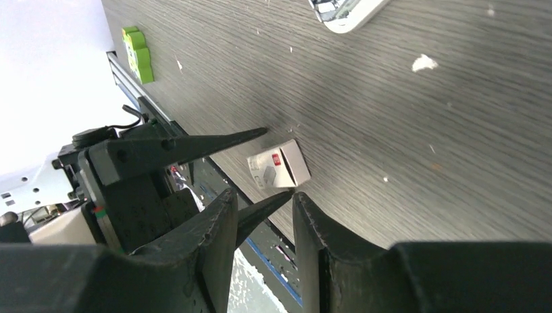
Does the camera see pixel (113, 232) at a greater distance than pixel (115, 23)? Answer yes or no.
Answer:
No.
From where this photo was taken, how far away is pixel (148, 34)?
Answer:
Approx. 375 millimeters.
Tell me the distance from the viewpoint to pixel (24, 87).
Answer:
Approx. 568 millimeters.
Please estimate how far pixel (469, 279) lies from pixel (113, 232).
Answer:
Approx. 169 millimeters.
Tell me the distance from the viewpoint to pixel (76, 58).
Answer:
Approx. 598 millimeters.
